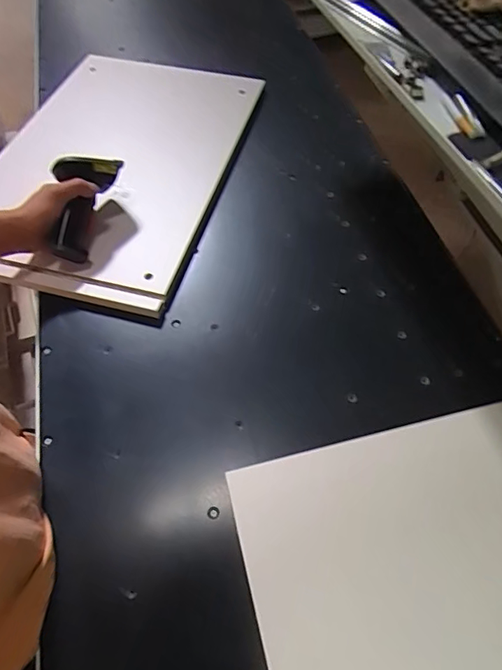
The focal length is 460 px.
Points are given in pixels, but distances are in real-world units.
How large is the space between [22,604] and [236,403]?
0.959ft

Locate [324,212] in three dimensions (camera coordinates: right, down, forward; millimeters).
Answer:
(123, -203, 764)

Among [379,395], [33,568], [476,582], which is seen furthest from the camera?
[379,395]

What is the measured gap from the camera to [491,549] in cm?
48.2

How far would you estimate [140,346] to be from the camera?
0.619 m

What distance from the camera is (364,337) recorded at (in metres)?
0.625

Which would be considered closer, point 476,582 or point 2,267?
point 476,582

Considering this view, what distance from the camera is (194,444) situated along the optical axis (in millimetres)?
532

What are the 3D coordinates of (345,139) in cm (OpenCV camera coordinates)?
(17.9, -36.9, 86.8)

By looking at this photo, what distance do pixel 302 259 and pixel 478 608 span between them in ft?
1.595

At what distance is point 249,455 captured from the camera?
515 mm

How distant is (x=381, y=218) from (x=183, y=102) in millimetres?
522

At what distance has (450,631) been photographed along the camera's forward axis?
466 mm

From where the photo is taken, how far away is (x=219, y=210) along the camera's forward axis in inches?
31.27

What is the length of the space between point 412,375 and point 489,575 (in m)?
0.228

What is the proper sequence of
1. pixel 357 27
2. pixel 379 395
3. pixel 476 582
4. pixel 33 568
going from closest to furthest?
pixel 33 568 → pixel 476 582 → pixel 379 395 → pixel 357 27

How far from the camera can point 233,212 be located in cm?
79.3

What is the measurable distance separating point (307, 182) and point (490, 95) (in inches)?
13.91

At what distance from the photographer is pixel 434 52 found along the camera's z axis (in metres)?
0.596

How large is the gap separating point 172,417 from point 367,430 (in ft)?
0.762

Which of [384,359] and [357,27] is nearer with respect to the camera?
[384,359]

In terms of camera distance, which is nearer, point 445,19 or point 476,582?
point 476,582

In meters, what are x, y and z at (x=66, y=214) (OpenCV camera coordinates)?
(-0.257, -0.169, 0.643)
